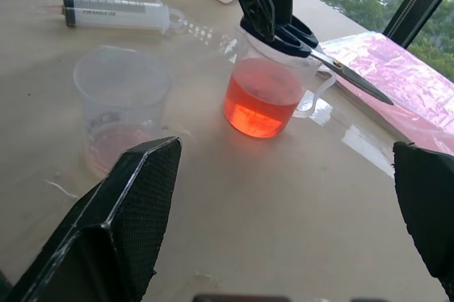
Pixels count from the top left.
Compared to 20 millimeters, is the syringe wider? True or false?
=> true
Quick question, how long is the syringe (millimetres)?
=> 169 millimeters
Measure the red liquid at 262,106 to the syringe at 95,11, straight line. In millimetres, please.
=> 230 millimeters
